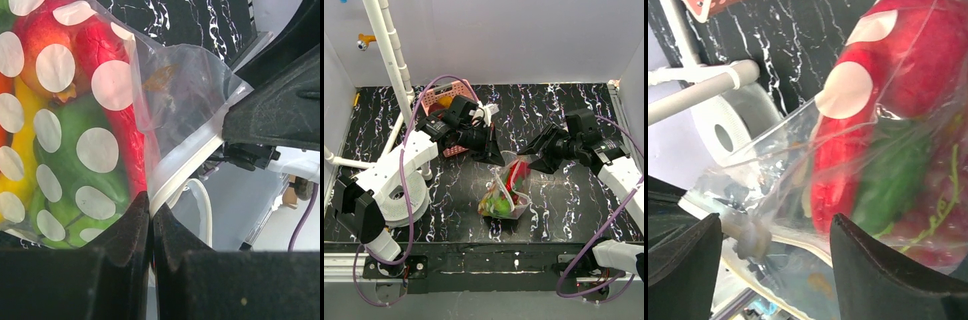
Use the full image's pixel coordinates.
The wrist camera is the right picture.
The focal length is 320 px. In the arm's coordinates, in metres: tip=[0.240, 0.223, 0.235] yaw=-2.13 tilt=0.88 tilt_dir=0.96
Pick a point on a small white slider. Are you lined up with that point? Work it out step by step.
Small white slider: at (750, 236)
Where the gripper would land, going straight down: (811, 192)
Error right in the image ≈ -0.004 m
Error up in the image ≈ -0.007 m
Image right, in the arm's axes = (cos(yaw), sin(yaw)) = (cos(-2.13), sin(-2.13)) = (-0.531, -0.848)
Image up, in the arm's axes = (-sin(yaw), cos(yaw)) = (0.848, -0.531)
Move = error right * image right + error up * image up = -0.004 * (-0.531, -0.848) + (-0.007) * (0.848, -0.531) = (-0.004, 0.007) m
New position = tip + move = (0.240, 0.223) + (-0.004, 0.007) = (0.236, 0.230) m
Length of the move = sqrt((-0.004)^2 + 0.007^2) = 0.008 m
Lined up (within 0.02 m)? 0.008 < 0.02, so yes
